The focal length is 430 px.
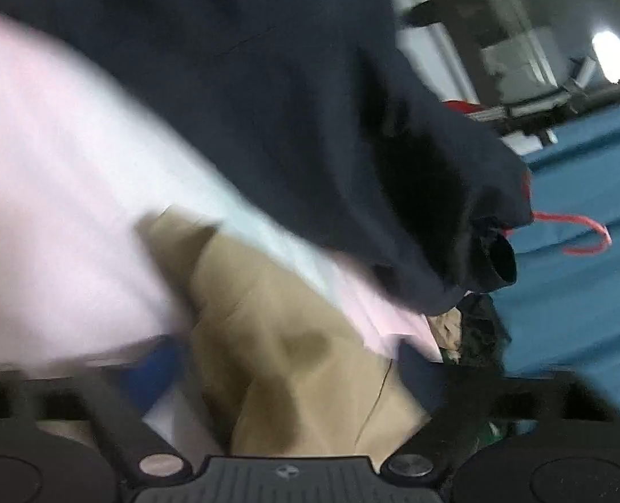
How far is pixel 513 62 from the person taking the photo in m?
1.591

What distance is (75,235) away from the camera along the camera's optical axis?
115 mm

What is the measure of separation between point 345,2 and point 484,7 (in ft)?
5.823

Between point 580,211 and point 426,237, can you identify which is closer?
point 426,237

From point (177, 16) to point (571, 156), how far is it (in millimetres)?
1597

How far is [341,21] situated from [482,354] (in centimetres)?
128.5

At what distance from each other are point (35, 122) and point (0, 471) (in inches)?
4.25

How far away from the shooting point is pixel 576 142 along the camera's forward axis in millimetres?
1323

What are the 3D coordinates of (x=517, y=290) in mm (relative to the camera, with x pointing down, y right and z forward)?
(160, 831, 1552)

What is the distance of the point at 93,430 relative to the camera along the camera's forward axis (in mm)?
70

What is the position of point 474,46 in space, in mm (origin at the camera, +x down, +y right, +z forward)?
(-871, 724, 1576)

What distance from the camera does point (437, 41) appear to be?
5.155 ft

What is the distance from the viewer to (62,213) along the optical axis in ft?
0.368

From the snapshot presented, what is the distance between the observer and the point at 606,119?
1260 mm

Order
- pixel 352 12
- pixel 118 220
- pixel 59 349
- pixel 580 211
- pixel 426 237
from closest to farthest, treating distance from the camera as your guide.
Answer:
pixel 59 349 → pixel 118 220 → pixel 352 12 → pixel 426 237 → pixel 580 211

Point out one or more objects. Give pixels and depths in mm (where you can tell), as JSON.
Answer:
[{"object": "window", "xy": [569, 2]}, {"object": "dark navy garment", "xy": [227, 42], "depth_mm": 214}]

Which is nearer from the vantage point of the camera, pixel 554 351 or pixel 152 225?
pixel 152 225

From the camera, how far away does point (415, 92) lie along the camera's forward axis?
0.953 ft
